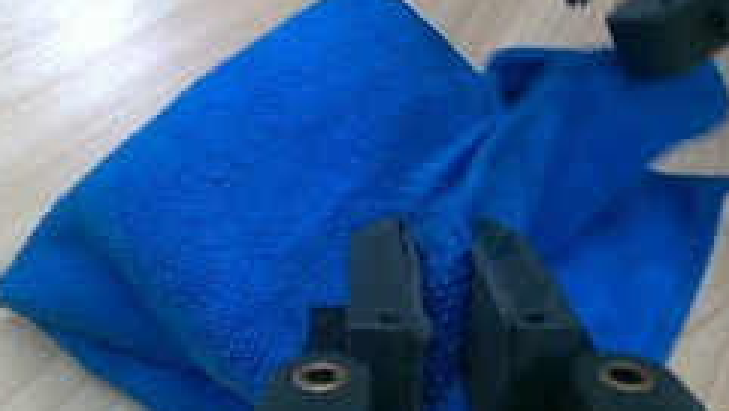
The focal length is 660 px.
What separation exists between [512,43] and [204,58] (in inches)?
4.62

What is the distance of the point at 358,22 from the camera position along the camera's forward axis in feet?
0.659

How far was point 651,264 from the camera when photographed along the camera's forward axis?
0.187 meters

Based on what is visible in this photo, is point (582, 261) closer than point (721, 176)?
Yes

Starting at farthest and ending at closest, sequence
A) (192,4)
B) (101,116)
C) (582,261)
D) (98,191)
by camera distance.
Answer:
(192,4) > (101,116) > (582,261) > (98,191)

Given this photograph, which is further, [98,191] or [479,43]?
[479,43]

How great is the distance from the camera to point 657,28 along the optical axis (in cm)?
13.4

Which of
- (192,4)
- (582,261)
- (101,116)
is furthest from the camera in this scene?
(192,4)

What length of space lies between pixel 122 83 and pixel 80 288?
9.6 cm

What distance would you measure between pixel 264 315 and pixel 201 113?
0.198 ft

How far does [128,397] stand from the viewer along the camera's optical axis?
0.507 feet

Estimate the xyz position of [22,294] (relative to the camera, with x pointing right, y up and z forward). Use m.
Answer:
(-0.080, -0.021, 0.152)

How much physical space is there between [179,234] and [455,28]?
0.517 ft

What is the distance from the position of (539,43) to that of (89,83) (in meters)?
0.167

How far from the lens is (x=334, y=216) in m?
0.157

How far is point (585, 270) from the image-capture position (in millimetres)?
181

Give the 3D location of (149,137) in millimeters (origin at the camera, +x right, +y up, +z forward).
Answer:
(-52, 16, 158)

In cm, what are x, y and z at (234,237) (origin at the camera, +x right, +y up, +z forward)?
(-2.9, -0.7, 14.5)

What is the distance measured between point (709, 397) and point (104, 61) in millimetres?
215

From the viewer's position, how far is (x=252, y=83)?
17.5 centimetres

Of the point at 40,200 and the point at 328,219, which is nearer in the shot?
the point at 328,219

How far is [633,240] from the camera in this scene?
0.191 m

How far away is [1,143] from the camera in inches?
7.92
